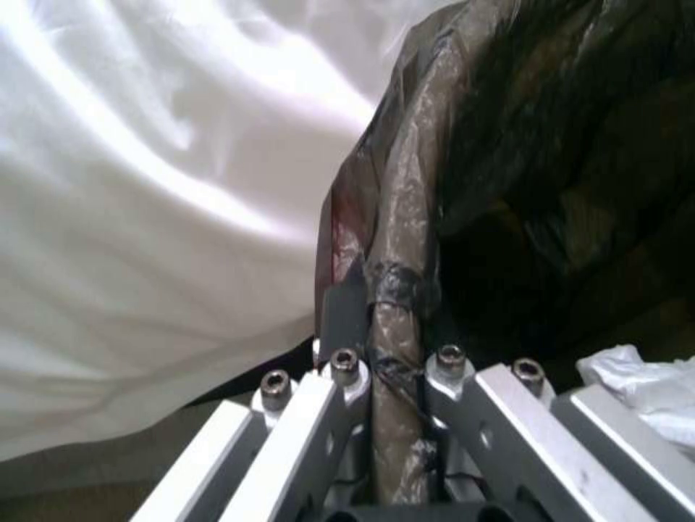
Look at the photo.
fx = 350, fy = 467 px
| more remote of the surface at (202, 349) and the surface at (528, 410) | surface at (202, 349) |
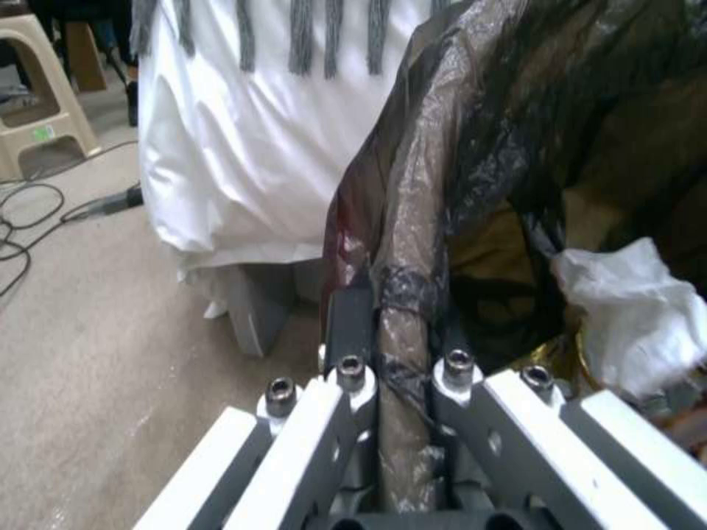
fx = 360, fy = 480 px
| more remote of the surface at (163, 148) and the surface at (347, 225) | surface at (163, 148) |
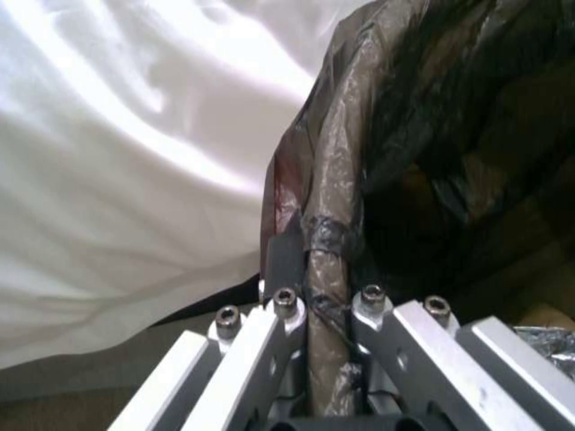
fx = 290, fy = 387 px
| more remote of the surface at (96, 85) and the surface at (339, 252) | surface at (96, 85) |
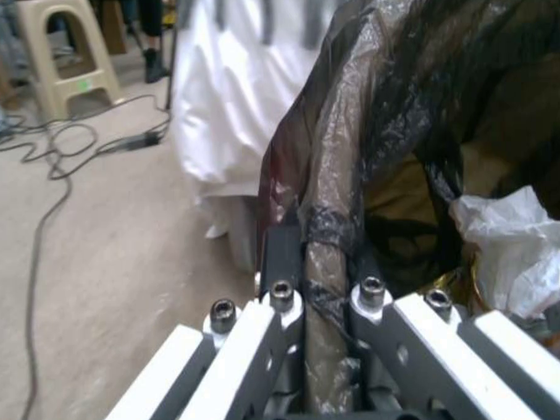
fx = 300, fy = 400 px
| more remote of the surface at (105, 106) and the surface at (352, 168) | surface at (105, 106) |
